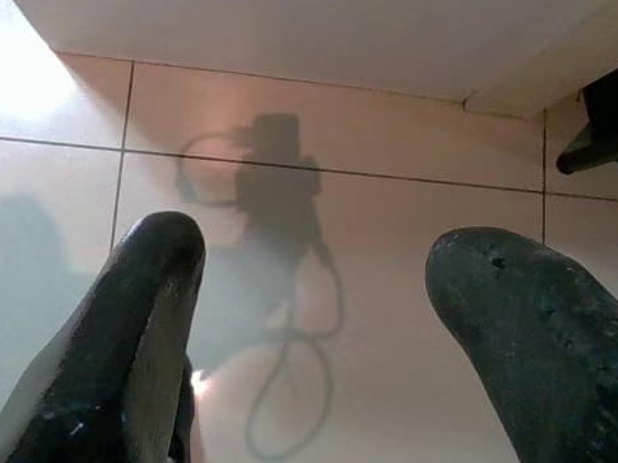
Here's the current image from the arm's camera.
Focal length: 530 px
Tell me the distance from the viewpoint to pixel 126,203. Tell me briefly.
From where the picture was taken, pixel 126,203 is about 25.5 inches away.
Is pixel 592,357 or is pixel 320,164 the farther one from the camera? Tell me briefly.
Given pixel 592,357 and pixel 320,164, the farther one from the lens is pixel 320,164.
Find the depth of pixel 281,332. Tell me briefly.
Seen from the camera, pixel 281,332 lies at a depth of 26.4 inches.
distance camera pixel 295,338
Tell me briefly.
The camera sees pixel 295,338 at a depth of 26.5 inches.
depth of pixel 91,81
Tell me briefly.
The distance from the camera to pixel 91,81 is 25.6 inches.
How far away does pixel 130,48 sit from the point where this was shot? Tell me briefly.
Relative to the camera, pixel 130,48 sits at a depth of 24.8 inches.
